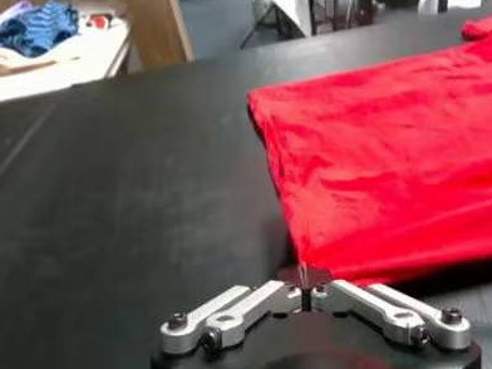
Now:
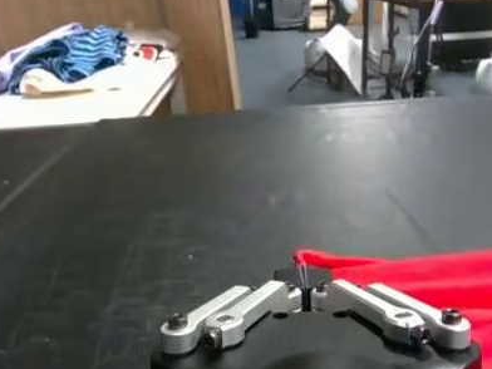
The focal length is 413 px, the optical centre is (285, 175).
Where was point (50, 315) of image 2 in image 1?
[77, 209]
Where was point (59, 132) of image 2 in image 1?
[38, 99]
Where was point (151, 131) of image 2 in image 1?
[119, 88]
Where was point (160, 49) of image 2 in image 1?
[110, 17]
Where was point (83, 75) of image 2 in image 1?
[44, 50]
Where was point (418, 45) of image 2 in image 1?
out of view
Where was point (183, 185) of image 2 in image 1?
[154, 120]
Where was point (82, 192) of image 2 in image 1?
[74, 137]
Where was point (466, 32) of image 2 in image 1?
out of view
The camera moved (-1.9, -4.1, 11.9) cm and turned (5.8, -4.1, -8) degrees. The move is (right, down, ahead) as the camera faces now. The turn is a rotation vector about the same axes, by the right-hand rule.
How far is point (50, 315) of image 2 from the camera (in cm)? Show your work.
In image 1: (77, 209)
Lens distortion: small
Corrected for the turn = (77, 209) rotated by (-5.8, 4.1, 8) degrees = (105, 223)
Disparity in y = 223 - 315 = -92 px
Pixels from centre = 223 - 175 = 48 px
Depth = (focal length · move down - pixels from centre · move ahead) / disparity = (413 · (-4.1) - 48 · 11.9) / (-92) = (-1693.3 - 571.2) / (-92) = -2264.5 / (-92) = 24.6 cm
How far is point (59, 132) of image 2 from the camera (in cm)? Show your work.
In image 1: (38, 99)
Lens distortion: small
Corrected for the turn = (38, 99) rotated by (-5.8, 4.1, 8) degrees = (89, 114)
Disparity in x = 89 - 59 = 30 px
Pixels from centre = 89 - 285 = -196 px
Depth = (focal length · move right - pixels from centre · move ahead) / disparity = (413 · (-1.9) - (-196) · 11.9) / 30 = (-784.7 - (-2332.4)) / 30 = 1547.7 / 30 = 51.6 cm
